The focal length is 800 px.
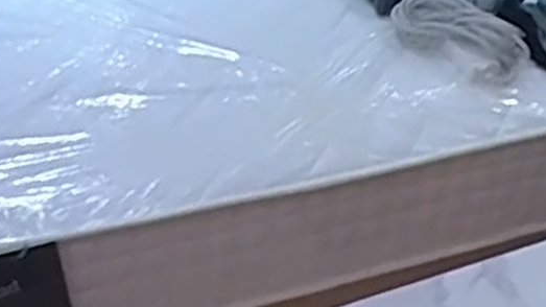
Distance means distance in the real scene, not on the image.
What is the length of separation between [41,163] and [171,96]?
252mm

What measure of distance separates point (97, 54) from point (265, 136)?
361 mm

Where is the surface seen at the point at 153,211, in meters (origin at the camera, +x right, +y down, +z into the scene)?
(-0.155, 0.075, 1.064)

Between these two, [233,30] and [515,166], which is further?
[233,30]

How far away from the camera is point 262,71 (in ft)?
4.299

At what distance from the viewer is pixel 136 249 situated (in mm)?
1093

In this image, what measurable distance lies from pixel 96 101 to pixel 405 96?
19.05 inches

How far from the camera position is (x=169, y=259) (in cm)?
113.6

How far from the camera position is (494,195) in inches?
50.18

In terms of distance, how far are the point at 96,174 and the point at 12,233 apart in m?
0.137

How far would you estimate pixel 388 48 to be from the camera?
1361mm

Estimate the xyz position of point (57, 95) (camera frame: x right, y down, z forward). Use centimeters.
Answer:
(-32.1, -8.7, 122.5)

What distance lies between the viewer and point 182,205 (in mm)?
1078

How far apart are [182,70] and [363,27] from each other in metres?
0.332

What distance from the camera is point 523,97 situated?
1261mm

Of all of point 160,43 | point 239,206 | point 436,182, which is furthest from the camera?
point 160,43

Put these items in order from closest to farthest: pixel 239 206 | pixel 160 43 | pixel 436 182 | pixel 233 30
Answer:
pixel 239 206 → pixel 436 182 → pixel 160 43 → pixel 233 30

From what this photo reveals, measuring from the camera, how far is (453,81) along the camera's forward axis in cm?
127.0

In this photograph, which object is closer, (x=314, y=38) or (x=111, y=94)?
(x=111, y=94)

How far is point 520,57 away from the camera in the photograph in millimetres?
1334

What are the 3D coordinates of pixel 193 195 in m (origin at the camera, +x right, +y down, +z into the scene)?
(-0.105, 0.056, 1.086)

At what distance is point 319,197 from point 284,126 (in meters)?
0.116
